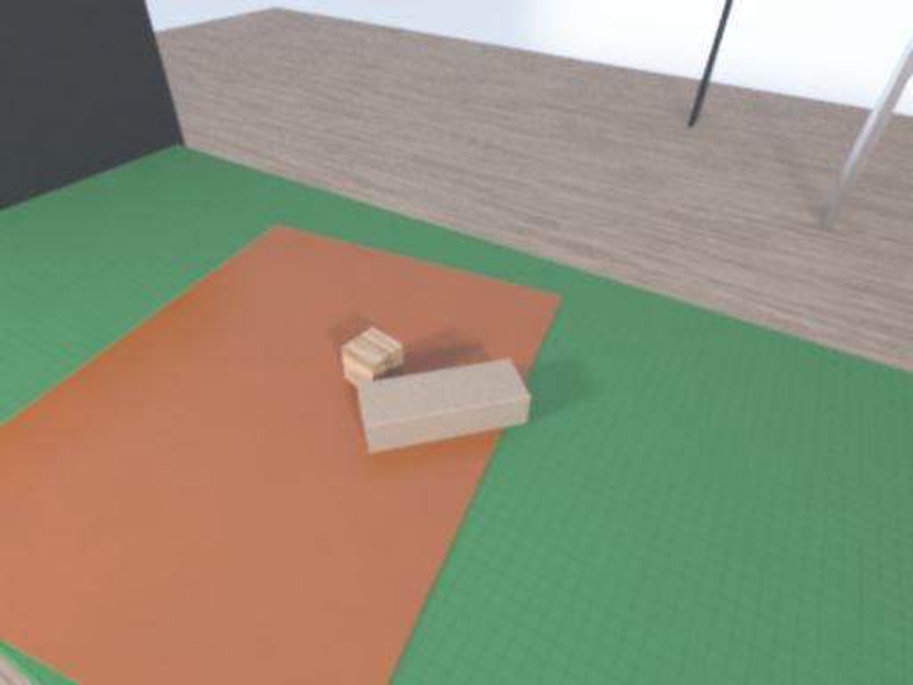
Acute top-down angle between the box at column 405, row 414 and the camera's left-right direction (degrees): 16 deg
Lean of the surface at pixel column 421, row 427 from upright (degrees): 1 deg
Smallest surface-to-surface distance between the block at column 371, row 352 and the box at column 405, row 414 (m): 0.011 m
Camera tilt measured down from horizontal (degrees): 40 deg
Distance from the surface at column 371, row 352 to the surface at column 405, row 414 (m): 0.066 m
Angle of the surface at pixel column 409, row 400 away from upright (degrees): 90 deg
